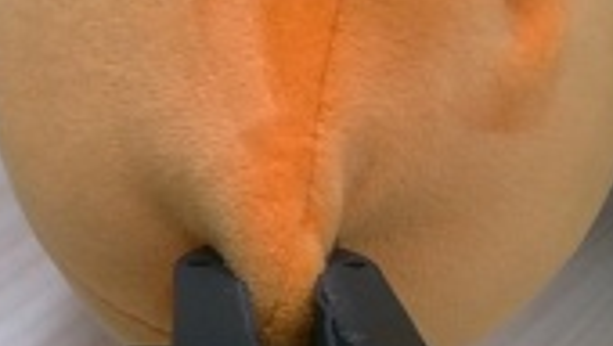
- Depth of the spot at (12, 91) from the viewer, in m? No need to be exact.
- 0.10 m.
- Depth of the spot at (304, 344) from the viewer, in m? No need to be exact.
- 0.09 m.
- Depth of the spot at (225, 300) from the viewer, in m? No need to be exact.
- 0.09 m.
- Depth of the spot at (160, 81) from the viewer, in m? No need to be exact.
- 0.09 m.
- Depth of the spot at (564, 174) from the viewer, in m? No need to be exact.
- 0.13 m.
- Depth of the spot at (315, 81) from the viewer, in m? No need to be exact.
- 0.09 m.
